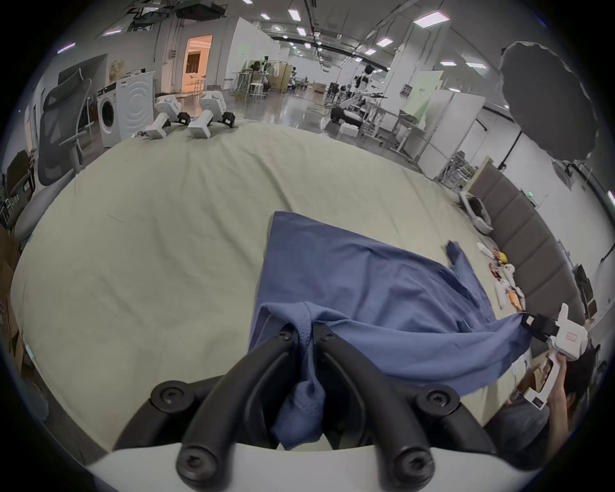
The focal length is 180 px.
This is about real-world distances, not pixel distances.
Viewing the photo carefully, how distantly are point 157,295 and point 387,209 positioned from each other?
1.804 feet

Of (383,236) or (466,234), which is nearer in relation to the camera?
(383,236)

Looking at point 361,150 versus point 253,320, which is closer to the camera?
point 253,320

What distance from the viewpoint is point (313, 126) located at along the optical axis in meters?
2.855

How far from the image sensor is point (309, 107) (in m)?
4.006

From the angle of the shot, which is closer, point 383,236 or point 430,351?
point 430,351

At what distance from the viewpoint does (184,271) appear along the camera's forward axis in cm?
22.5

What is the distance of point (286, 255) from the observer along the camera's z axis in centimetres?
28.7

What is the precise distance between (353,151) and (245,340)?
32.76 inches

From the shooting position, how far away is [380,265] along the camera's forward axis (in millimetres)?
331

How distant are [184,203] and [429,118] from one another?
427.6 centimetres

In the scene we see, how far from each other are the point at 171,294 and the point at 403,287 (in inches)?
15.17

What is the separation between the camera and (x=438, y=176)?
2.260 meters

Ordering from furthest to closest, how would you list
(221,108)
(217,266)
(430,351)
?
(221,108)
(217,266)
(430,351)

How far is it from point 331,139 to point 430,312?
83.5 cm

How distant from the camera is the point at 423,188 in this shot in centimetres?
73.5

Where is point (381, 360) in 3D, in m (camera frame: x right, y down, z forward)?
(0.079, 0.120, 0.158)

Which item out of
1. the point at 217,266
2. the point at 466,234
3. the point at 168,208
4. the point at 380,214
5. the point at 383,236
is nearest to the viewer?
the point at 217,266

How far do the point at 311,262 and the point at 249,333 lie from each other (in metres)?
0.145

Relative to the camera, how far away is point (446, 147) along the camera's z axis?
205.8cm

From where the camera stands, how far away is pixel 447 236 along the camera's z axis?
19.91 inches

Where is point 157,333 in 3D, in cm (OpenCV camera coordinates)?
(-19.0, 11.1, 16.2)

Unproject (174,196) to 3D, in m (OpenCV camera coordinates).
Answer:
(-0.281, -0.106, 0.308)
